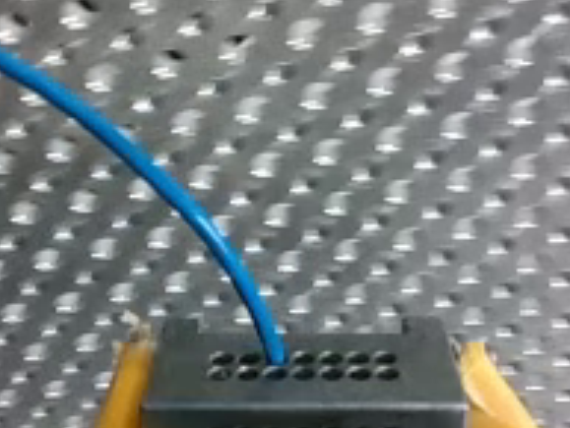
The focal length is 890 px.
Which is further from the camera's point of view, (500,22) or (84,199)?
(84,199)

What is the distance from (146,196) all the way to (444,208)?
97 mm

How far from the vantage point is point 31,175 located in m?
0.282

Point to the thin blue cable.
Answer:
(31, 78)

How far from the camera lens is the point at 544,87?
0.265 meters

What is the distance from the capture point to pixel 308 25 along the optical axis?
0.833 feet

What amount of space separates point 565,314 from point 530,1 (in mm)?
124

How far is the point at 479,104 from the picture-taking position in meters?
0.268

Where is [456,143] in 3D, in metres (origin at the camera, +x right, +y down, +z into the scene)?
(0.053, -0.022, 0.276)

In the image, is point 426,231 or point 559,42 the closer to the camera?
point 559,42

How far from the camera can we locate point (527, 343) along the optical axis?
0.330 metres

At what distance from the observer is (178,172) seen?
0.924ft

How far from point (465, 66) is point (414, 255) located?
0.232 feet

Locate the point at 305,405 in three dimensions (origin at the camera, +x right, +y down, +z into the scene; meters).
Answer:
(0.003, 0.024, 0.108)

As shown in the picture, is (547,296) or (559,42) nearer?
(559,42)

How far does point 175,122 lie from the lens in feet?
0.895

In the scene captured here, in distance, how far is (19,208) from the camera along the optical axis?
0.291m
